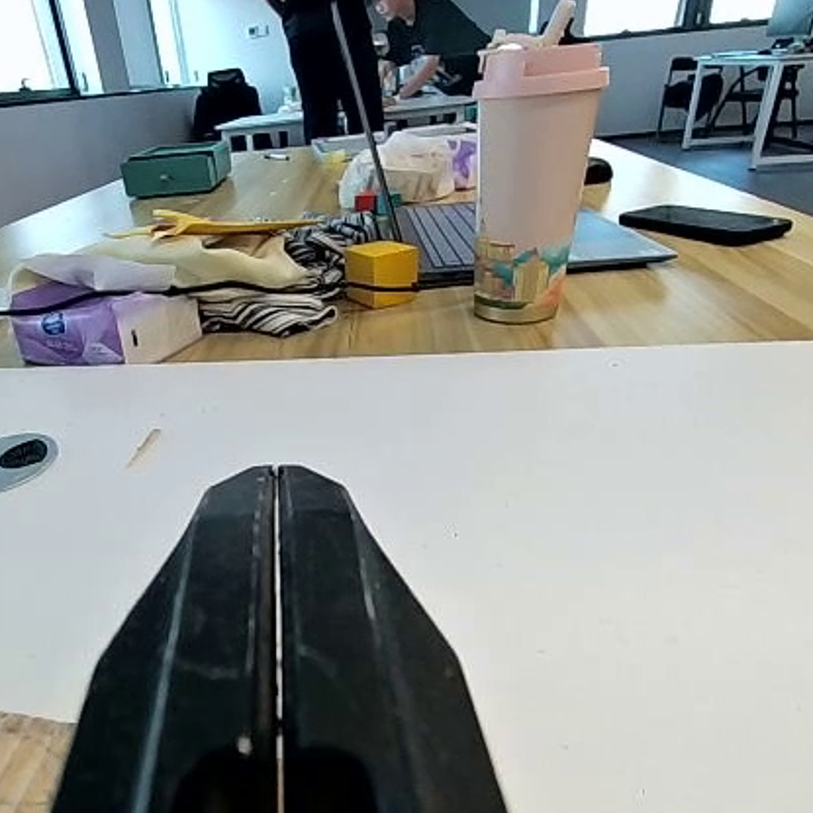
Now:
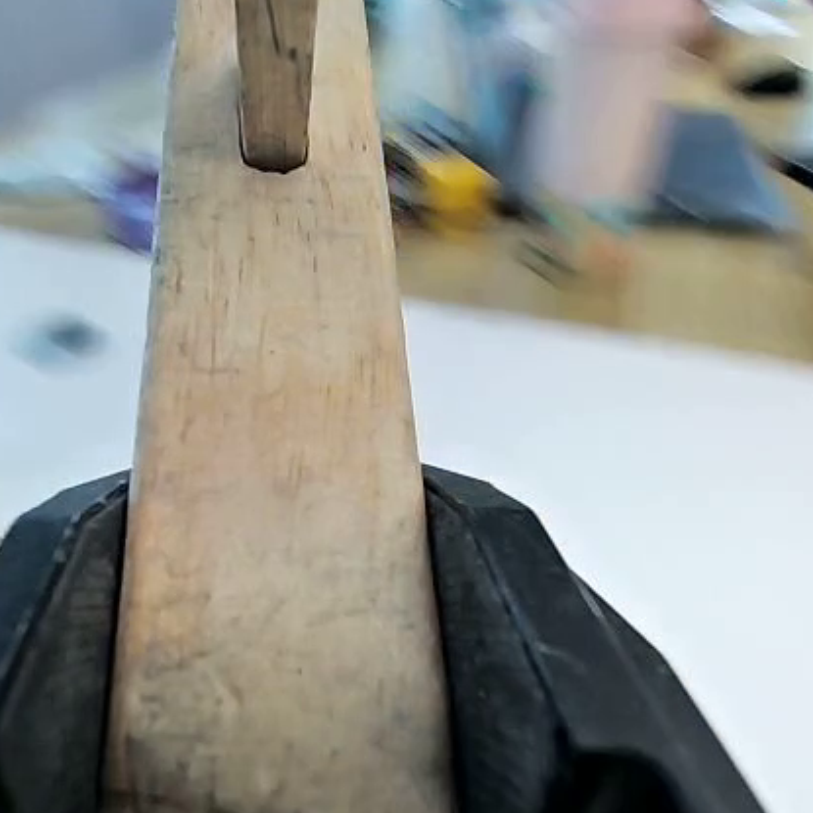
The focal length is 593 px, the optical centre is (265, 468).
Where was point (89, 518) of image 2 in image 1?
on the gripper
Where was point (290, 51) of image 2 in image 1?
moved
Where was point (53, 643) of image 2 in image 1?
on the gripper
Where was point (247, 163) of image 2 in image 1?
moved
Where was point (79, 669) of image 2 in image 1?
on the gripper
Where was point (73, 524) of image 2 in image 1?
on the gripper
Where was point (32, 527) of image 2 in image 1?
on the gripper
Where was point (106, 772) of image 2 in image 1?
on the gripper
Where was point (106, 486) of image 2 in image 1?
on the gripper
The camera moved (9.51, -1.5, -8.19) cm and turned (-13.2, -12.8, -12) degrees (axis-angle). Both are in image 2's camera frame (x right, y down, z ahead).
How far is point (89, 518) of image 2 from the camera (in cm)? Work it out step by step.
Match in image 1: it moves with the camera, so can't triangulate
Depth by eye: about 7.5 cm
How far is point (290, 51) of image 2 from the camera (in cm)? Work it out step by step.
Match in image 1: it moved, so can't triangulate
Depth by eye: about 10.2 cm
